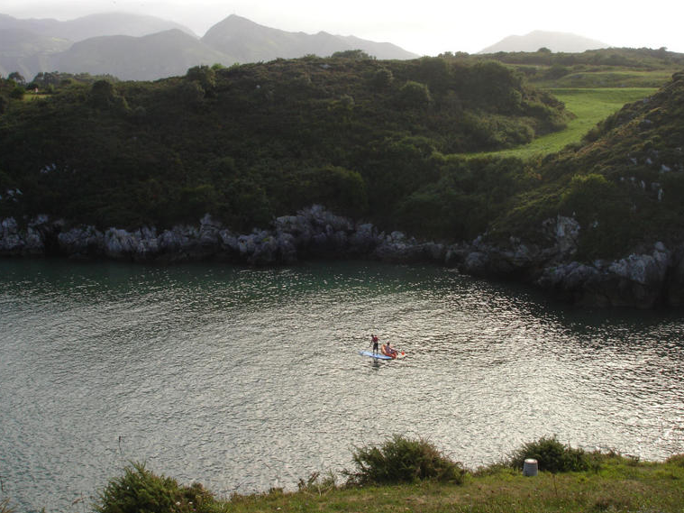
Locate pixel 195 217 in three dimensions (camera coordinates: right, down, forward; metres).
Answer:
(-22.31, -5.88, 80.02)

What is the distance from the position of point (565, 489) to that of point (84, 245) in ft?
253

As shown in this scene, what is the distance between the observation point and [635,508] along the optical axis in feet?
59.1

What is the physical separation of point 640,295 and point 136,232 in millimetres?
66656

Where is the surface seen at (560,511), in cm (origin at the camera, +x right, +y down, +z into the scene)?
(764, 893, 1816)

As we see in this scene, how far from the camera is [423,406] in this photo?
3440 cm

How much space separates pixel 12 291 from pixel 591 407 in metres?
61.0

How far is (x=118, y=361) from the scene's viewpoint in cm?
4195

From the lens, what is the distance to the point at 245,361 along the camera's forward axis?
4158 centimetres

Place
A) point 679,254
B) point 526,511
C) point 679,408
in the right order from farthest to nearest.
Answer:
point 679,254 → point 679,408 → point 526,511

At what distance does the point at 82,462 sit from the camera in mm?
28787

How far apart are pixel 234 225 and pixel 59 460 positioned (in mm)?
51659

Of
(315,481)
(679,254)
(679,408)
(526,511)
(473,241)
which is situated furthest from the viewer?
(473,241)

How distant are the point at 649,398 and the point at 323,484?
76.3ft

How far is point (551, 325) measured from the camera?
159 ft

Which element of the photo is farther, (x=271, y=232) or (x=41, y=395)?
(x=271, y=232)

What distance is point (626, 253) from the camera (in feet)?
178

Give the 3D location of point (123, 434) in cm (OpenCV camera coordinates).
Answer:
(-1314, 1066, 3154)

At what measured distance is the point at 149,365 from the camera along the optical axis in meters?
41.2

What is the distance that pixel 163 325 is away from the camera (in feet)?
164

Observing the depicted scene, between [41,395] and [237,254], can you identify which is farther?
[237,254]

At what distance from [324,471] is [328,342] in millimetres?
18477

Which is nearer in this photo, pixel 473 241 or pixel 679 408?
pixel 679 408
